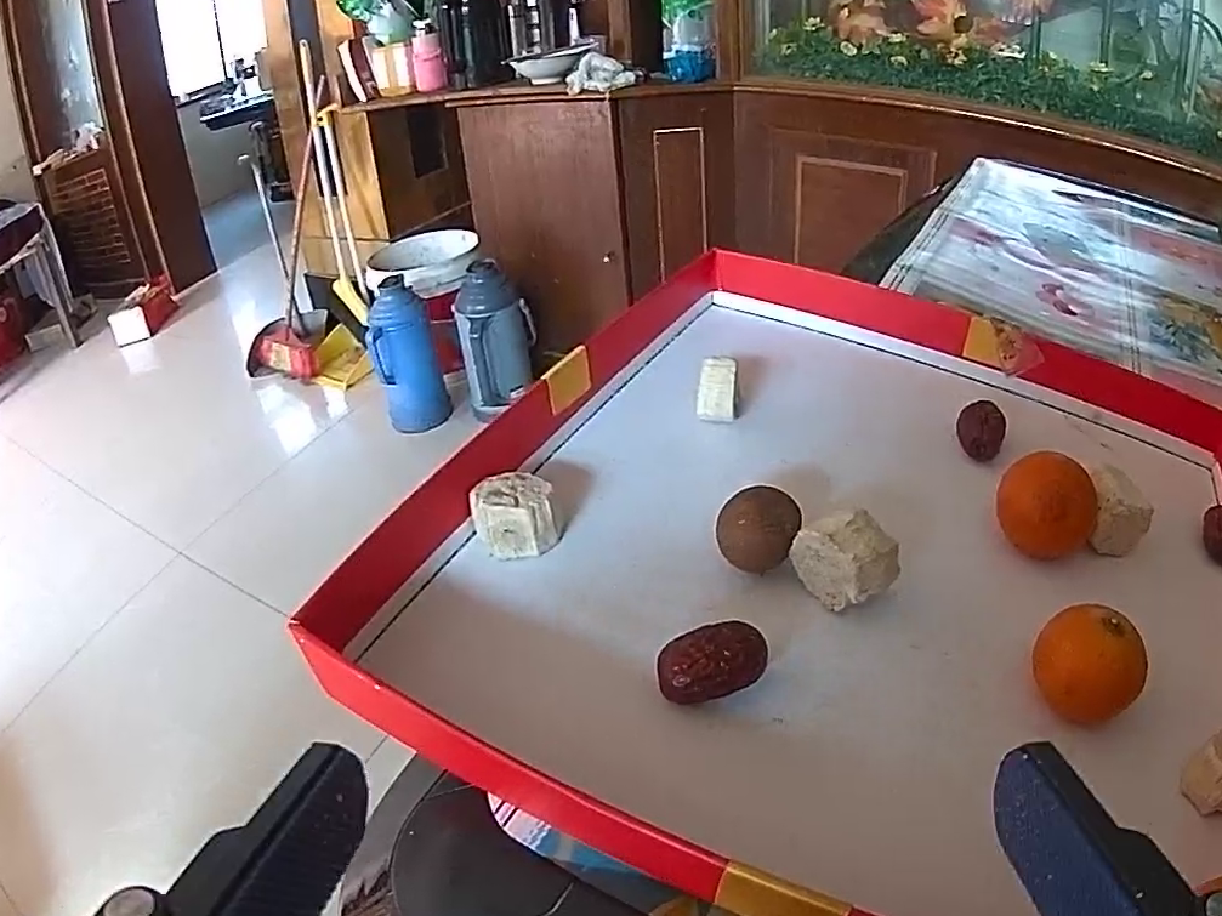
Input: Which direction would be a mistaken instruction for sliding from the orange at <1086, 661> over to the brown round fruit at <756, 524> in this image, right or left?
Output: right
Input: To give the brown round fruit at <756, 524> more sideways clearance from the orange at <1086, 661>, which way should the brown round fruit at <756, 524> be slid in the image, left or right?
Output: left
